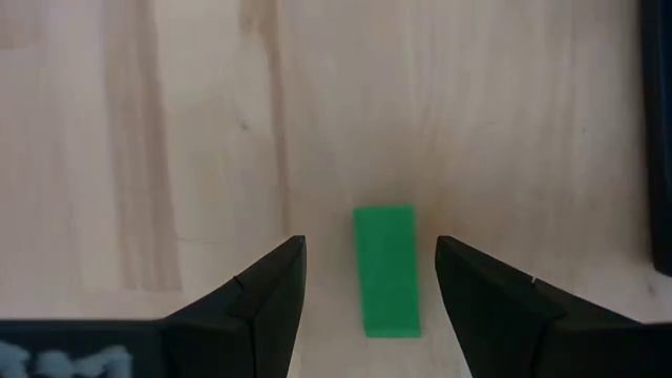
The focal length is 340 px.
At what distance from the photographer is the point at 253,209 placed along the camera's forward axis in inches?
5.05

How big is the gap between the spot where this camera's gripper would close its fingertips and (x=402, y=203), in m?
0.02

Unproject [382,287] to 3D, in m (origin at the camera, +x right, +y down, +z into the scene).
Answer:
(0.016, 0.033, 0.118)

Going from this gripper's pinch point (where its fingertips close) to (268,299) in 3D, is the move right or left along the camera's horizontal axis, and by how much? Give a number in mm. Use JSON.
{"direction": "left", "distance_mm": 24}

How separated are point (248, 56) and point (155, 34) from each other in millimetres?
38

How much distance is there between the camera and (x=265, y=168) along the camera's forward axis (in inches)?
4.95

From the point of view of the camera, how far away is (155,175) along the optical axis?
0.13 meters

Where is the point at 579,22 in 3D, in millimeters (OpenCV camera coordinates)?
(74, -52, 103)

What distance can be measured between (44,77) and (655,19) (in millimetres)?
215

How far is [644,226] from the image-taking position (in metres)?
0.11

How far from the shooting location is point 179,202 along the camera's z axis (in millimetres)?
133

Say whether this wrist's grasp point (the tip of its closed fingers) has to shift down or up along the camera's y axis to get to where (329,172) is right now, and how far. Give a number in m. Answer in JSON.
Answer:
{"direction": "up", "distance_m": 0.025}

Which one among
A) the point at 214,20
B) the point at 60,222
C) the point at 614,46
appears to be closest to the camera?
the point at 614,46

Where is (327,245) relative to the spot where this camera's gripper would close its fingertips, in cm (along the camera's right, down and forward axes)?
(-1.4, 0.1, 1.6)

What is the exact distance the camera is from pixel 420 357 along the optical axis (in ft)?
0.41

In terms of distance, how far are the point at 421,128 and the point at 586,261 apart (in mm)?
70

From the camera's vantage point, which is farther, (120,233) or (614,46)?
(120,233)

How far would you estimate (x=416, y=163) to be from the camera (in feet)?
0.38

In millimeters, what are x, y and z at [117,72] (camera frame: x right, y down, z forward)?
(-86, -46, 132)

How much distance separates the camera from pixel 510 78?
0.356 ft

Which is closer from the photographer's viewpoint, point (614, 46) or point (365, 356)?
point (614, 46)

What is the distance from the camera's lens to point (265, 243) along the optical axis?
0.13m

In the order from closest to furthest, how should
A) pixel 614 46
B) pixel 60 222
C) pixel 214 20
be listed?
pixel 614 46 < pixel 214 20 < pixel 60 222

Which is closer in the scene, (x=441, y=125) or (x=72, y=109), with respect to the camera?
(x=441, y=125)

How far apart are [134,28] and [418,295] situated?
0.478 ft

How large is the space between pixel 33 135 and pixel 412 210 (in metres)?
0.16

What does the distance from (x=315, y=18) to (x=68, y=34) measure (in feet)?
0.33
